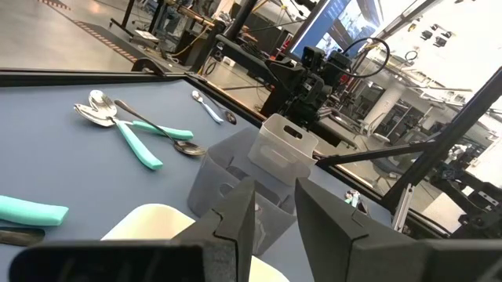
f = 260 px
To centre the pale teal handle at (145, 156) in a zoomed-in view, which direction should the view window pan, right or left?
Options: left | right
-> left
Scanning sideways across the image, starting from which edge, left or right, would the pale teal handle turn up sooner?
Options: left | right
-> left
